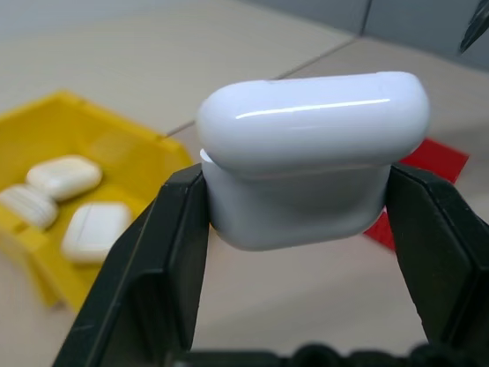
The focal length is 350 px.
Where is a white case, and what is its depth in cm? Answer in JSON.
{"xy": [311, 160], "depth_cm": 7.2}
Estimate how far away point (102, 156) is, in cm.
28.9
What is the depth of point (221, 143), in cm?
7.1
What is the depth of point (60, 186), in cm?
27.8
